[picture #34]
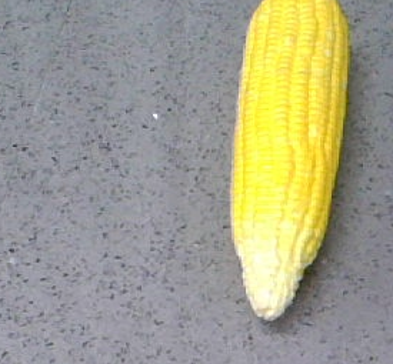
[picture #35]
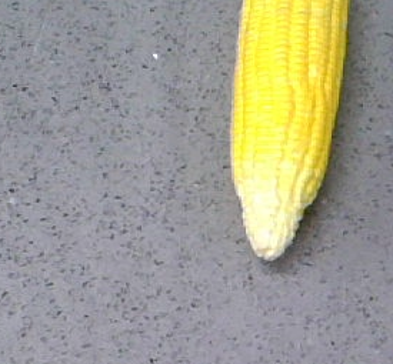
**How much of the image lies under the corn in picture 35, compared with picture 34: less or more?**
more

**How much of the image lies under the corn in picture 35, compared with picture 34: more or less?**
more

